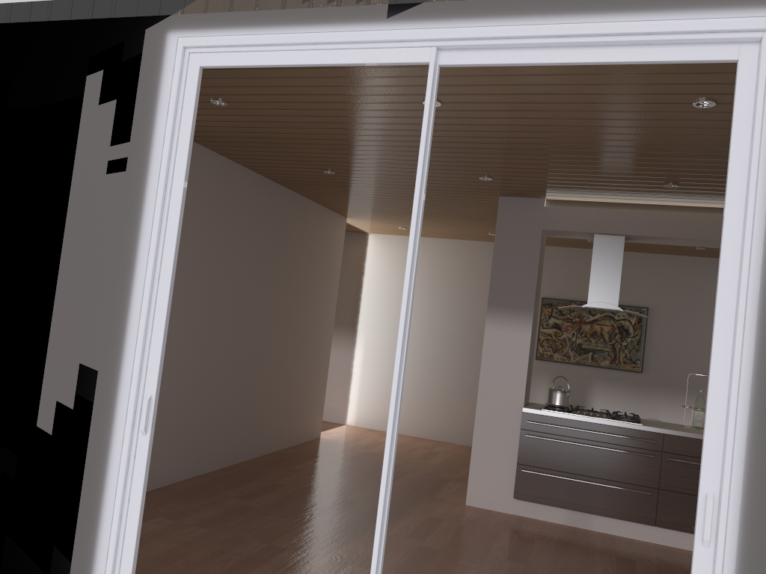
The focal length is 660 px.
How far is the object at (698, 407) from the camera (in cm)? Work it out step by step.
Edges: (700, 390), (698, 428)
True size ≈ 31.9 cm
Apparent size = √((700 − 698)² + (428 − 390)²) = 38 px
Distance = focal length × true size / apparent size = 660 × 31.9 / 38 = 554.1 cm
